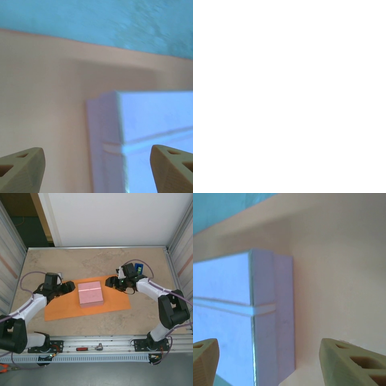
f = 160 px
[request] How far is the box seen at [221, 313] from the end effector fingertips, in centimeters?
[reply] 10.3 cm.
